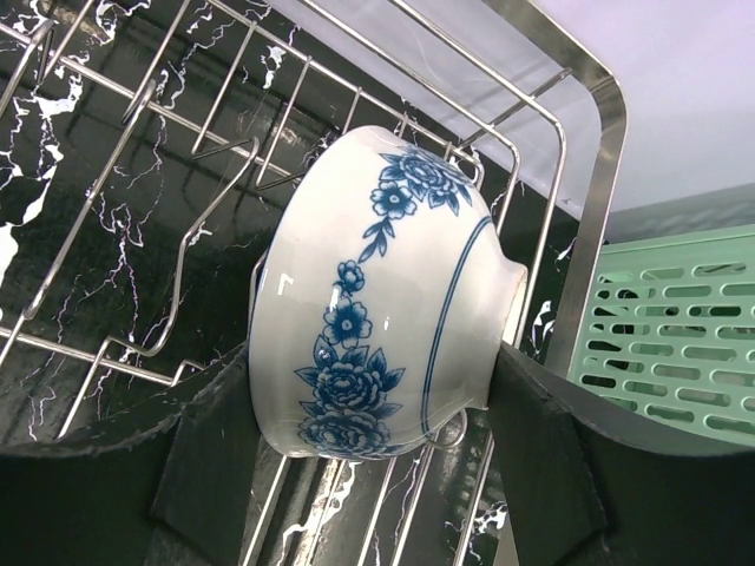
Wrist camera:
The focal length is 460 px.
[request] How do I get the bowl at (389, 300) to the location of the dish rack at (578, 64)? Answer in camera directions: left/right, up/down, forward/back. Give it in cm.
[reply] Right by 8.5cm; up by 10.2cm; forward by 9.2cm.
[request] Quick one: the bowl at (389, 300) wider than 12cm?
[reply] No.
